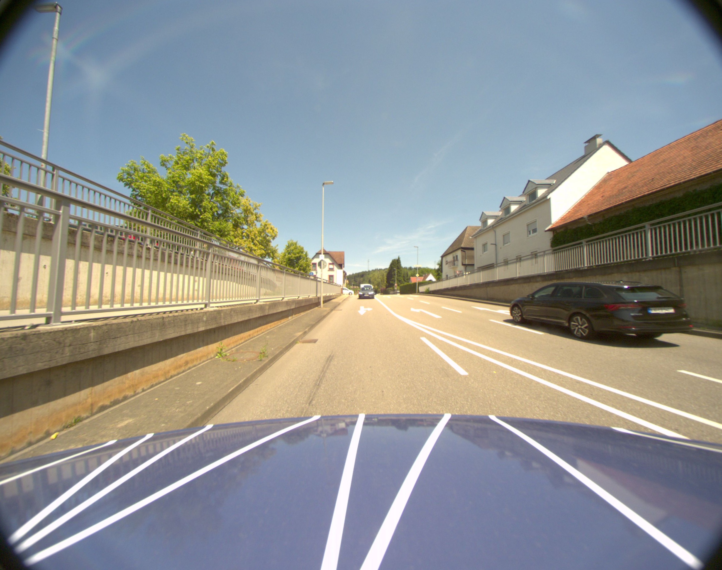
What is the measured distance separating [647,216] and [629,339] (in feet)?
48.9

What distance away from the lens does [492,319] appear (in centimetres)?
1092

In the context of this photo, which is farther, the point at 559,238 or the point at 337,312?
the point at 559,238

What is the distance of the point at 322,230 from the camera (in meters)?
16.5

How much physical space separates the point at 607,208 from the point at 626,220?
1.53 metres

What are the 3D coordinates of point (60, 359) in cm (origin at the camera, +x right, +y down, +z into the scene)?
(-283, 67, 238)

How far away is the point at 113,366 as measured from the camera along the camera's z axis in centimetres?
288

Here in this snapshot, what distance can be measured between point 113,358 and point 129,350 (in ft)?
0.66

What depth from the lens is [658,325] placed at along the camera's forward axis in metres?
4.74

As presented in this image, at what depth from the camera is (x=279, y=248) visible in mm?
28584

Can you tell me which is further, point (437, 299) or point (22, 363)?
point (437, 299)

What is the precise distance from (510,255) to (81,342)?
31.2 m

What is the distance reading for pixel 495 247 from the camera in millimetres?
29976

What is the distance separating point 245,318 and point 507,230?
29.3 meters

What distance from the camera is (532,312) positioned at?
330 inches

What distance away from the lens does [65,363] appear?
7.94 ft

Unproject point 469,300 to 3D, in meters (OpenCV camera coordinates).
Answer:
(8.61, 1.03, 20.45)

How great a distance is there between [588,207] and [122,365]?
26.5m

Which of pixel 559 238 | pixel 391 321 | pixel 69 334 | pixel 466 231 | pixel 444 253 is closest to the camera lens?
pixel 69 334

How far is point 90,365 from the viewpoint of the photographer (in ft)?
8.65

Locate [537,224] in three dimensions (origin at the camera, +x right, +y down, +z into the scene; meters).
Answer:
(16.13, -5.81, 23.40)

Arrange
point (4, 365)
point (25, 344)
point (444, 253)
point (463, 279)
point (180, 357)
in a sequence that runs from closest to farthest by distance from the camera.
point (4, 365) < point (25, 344) < point (180, 357) < point (463, 279) < point (444, 253)

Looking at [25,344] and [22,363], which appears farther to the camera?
[25,344]
